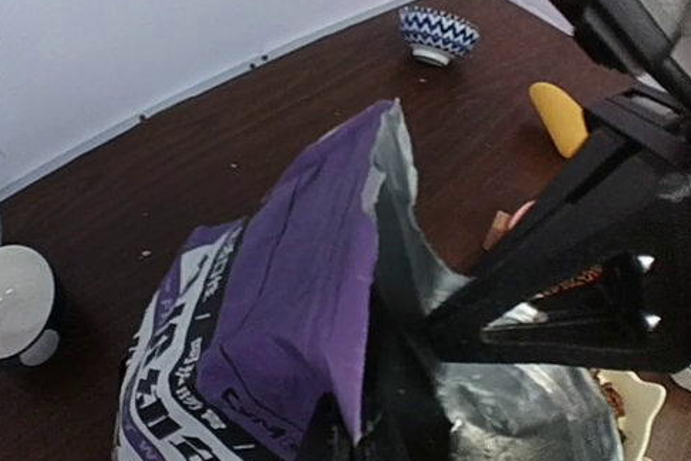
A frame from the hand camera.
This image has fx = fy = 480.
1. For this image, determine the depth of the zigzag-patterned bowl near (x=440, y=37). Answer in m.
Roughly 0.596m from the viewpoint.
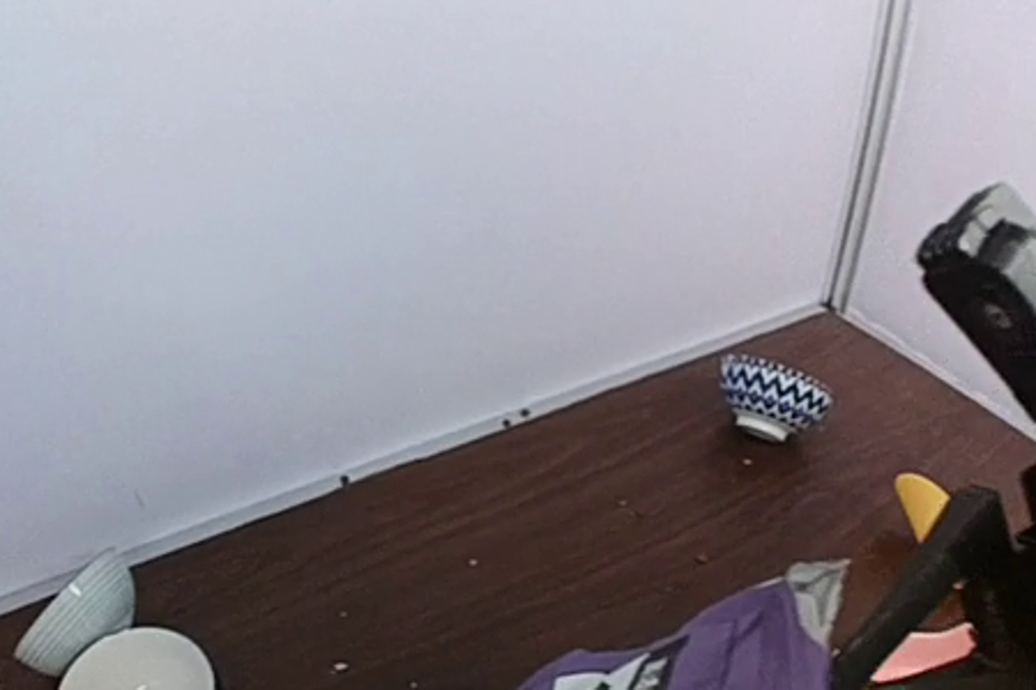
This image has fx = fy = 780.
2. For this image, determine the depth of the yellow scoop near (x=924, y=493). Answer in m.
Roughly 0.600m from the viewpoint.
